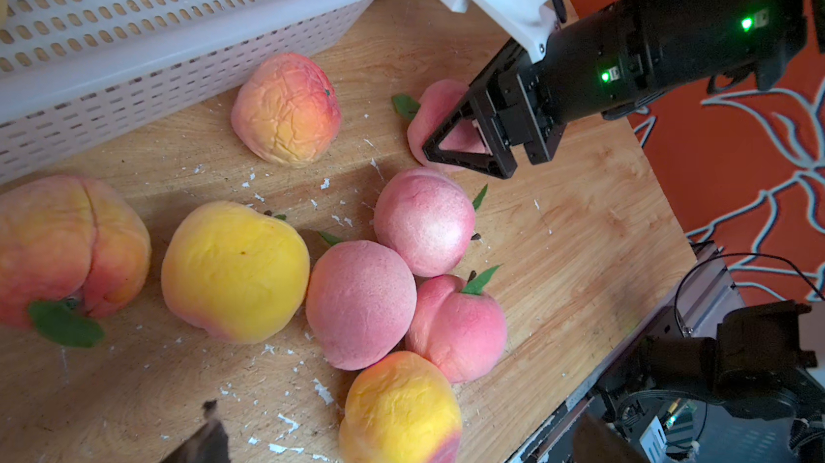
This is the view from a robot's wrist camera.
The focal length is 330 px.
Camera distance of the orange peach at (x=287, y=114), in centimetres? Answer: 21.2 centimetres.
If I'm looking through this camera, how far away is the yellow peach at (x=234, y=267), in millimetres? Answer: 169 millimetres.
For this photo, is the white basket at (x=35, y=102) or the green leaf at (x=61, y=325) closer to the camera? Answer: The white basket.
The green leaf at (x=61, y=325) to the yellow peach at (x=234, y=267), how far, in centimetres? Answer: 8.4 centimetres.
